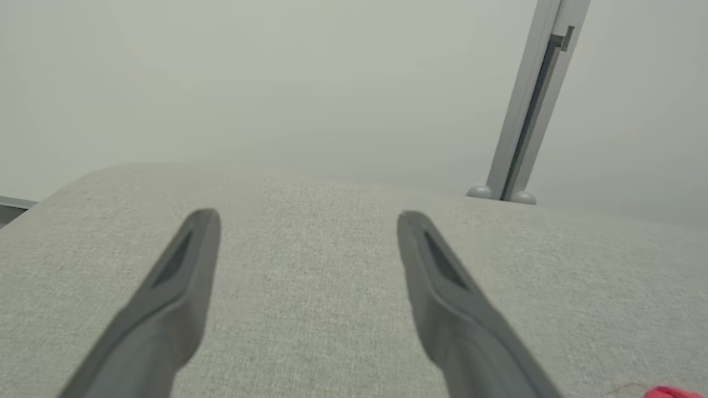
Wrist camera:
What is the Euclidean distance between point column 141, row 147 and point column 4, row 366 (meters)?
0.658 m.

What is the Euclidean distance between point column 573, row 44 and point column 163, row 227 (meters)?
0.621 m.

What is the Euclidean distance between point column 522, row 18 and point column 488, row 328 (meters)?
0.697 m.

Who's closer to the camera, point column 573, row 44 or point column 4, row 366?
Point column 4, row 366.

What distance separates point column 522, row 18 from the camera (meters)?
0.675 m.

which is deeper point column 488, row 328 or point column 688, row 37
Point column 688, row 37.

Which is nearer in depth, point column 141, row 147 or point column 163, row 227?
Point column 163, row 227.

